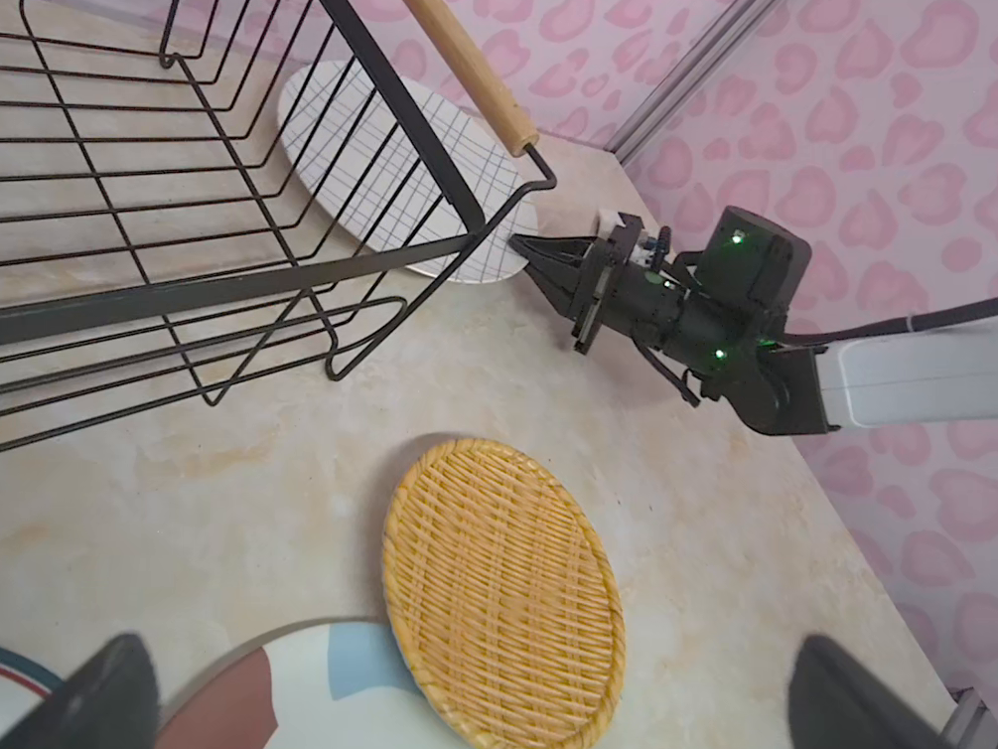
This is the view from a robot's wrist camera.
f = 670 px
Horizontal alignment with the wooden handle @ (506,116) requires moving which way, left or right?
Hmm, right.

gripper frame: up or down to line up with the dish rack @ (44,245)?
Move the gripper down.

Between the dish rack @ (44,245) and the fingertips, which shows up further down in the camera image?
In the camera image, the fingertips appear further down.

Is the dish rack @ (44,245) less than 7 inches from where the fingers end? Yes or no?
No.

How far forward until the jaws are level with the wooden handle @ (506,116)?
That'd be 291 millimeters.

